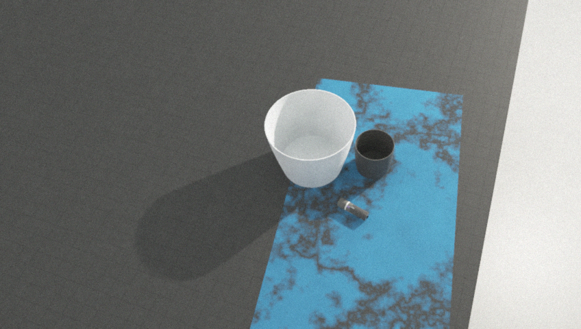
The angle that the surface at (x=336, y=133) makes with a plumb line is 12 degrees.
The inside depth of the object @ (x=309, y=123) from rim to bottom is 3.7 inches.
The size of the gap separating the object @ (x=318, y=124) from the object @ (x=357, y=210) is 1.4 inches.
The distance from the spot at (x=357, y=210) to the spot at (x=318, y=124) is 6.6 inches.
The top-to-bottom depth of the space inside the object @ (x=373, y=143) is 2.1 inches.
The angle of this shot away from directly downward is 35 degrees.
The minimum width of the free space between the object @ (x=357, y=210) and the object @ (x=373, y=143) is 2.2 inches.
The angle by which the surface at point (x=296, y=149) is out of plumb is 90 degrees.
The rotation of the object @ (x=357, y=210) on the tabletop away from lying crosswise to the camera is 35 degrees.
